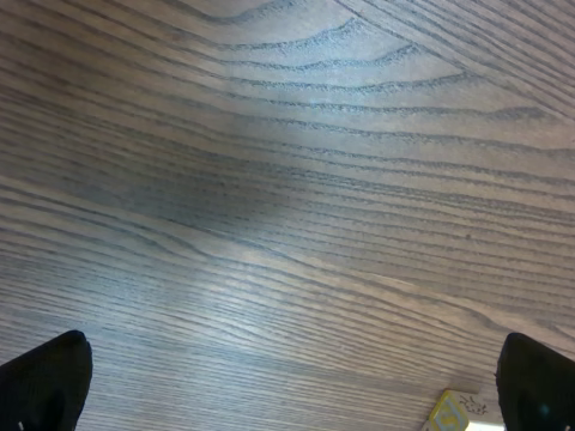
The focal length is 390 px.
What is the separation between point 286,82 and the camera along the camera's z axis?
182 millimetres

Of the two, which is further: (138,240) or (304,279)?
(304,279)

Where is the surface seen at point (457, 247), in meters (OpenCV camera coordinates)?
(0.102, 0.019, 0.234)

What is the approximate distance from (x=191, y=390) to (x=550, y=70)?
0.902ft

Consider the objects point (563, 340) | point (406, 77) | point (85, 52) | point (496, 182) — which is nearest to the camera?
point (85, 52)

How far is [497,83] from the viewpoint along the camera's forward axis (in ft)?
0.654

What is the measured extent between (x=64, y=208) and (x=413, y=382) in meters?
0.246

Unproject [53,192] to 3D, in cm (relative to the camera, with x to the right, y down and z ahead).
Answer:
(-11.1, -1.1, 18.4)

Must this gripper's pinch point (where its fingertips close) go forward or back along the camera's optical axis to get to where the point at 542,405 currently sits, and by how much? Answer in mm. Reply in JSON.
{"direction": "back", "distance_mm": 17}

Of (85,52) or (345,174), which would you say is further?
(345,174)

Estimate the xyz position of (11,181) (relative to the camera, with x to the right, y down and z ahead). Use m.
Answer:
(-0.128, -0.016, 0.179)

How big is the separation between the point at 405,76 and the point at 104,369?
0.231 m

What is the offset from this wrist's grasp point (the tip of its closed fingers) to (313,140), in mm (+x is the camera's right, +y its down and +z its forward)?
(13, -71, 100)

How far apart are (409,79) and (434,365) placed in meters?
0.194

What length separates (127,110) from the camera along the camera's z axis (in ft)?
0.576

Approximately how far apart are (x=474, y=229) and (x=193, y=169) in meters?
0.166

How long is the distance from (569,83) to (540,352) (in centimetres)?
18.8

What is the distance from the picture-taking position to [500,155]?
21.5 centimetres

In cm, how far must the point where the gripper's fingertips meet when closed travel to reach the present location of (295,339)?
15.1

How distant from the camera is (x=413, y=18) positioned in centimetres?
18.1

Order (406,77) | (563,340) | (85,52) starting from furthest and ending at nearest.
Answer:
(563,340) → (406,77) → (85,52)

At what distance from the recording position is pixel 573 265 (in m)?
0.255

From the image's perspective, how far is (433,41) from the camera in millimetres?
186

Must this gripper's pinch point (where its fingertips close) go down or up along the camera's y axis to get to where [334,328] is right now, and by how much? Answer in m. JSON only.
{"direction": "down", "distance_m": 0.037}

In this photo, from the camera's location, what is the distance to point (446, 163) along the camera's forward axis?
212 millimetres

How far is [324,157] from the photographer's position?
0.653 feet

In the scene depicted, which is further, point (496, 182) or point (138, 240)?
point (496, 182)
